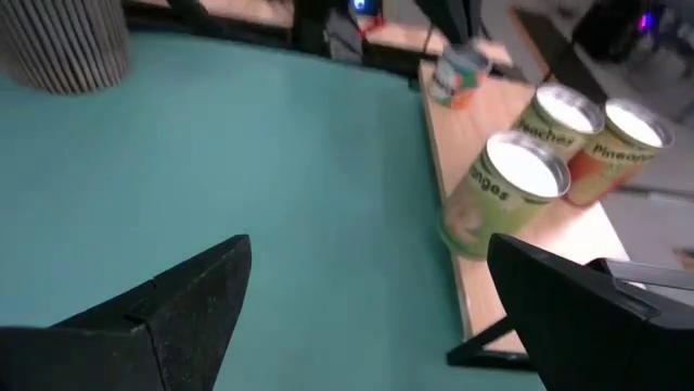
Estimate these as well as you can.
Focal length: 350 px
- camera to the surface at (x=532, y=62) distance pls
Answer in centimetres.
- Approximately 266.5 cm.
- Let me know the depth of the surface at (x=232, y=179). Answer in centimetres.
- Approximately 36.6 cm.
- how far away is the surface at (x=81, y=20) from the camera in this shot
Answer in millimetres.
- Approximately 350 mm.
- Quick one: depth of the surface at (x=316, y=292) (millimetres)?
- Approximately 312 mm.
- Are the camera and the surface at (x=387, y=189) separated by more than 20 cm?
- Yes.
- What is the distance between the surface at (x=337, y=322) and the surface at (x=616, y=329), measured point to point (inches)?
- Approximately 10.2 in.
